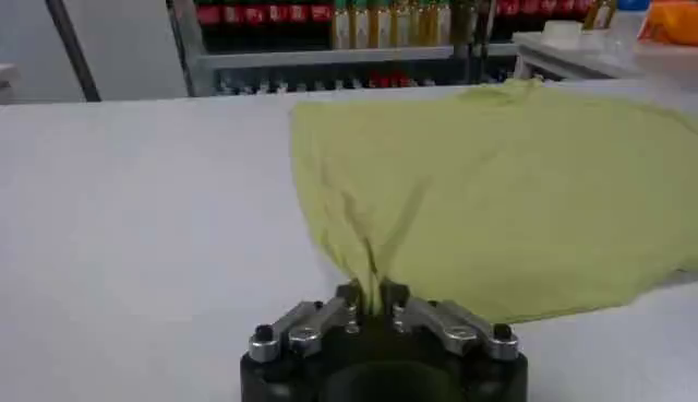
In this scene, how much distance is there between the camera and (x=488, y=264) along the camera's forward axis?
0.845 ft

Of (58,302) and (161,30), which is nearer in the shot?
(58,302)

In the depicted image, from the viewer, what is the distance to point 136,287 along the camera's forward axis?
247 mm

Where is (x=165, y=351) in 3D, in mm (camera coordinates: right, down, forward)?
(-106, 83, 205)

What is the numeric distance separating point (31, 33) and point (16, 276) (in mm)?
1977

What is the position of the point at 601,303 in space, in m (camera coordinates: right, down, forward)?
(0.161, 0.062, 0.229)

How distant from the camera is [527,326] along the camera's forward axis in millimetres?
220

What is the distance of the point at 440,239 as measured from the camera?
0.926 ft

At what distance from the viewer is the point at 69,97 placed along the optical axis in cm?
175.7

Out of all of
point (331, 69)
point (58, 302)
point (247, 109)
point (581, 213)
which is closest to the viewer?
point (58, 302)

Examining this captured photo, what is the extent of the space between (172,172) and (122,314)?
194mm

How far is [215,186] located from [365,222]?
163 mm

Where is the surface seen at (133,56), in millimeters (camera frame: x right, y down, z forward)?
(-1029, -708, 1695)

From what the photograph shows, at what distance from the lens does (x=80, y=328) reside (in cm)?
21.8

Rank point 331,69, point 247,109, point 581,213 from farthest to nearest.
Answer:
point 331,69 > point 247,109 > point 581,213

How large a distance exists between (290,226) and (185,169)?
16.4 centimetres

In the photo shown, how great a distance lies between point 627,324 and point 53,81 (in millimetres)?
2281

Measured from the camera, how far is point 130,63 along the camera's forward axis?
1.711 m

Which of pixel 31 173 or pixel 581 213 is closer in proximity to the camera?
pixel 581 213

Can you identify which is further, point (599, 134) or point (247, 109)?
point (247, 109)

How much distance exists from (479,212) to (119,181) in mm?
357

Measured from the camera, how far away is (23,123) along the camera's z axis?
50.6 centimetres

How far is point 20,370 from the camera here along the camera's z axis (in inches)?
7.71
